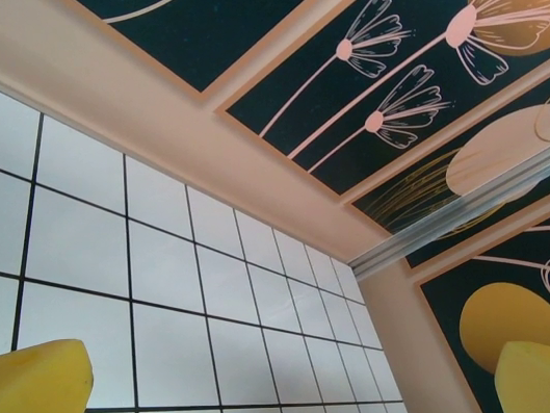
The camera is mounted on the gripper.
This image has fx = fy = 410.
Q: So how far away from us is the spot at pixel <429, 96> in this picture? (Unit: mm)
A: About 615 mm.
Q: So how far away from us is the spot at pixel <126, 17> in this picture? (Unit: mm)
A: About 421 mm.
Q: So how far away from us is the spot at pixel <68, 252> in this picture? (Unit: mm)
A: About 375 mm.
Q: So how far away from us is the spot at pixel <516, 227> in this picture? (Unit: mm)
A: About 823 mm.
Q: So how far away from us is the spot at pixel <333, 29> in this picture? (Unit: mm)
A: About 487 mm.
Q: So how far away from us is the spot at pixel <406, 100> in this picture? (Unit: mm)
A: About 609 mm.
